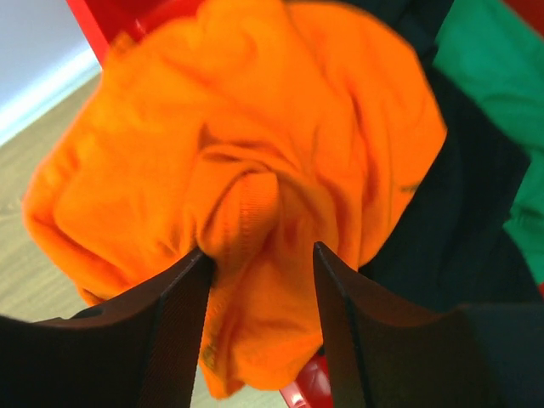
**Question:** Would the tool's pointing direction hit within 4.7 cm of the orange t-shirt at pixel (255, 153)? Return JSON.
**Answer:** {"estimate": true}

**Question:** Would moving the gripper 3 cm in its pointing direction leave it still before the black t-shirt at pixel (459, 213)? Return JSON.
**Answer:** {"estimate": true}

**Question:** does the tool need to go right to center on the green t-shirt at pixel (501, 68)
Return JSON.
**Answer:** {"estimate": true}

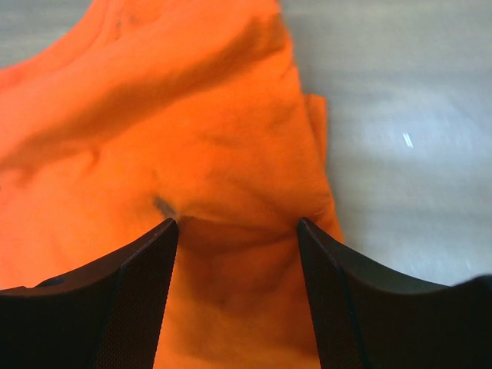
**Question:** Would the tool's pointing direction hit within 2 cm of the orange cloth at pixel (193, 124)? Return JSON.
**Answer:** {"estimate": false}

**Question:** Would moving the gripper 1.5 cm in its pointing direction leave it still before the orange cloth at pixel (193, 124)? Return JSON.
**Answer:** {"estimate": true}

